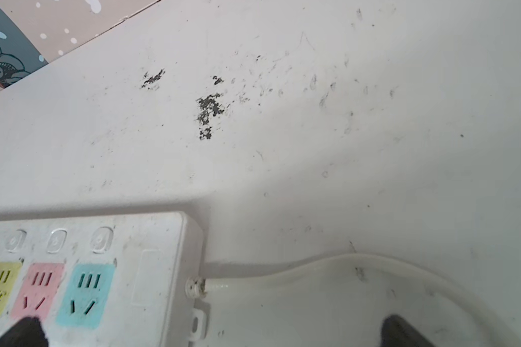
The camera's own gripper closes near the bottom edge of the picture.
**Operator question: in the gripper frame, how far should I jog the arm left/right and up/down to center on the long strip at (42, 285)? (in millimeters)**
The gripper should go 109 millimeters to the left and 95 millimeters down.

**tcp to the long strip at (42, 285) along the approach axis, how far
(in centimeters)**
About 10 centimeters.

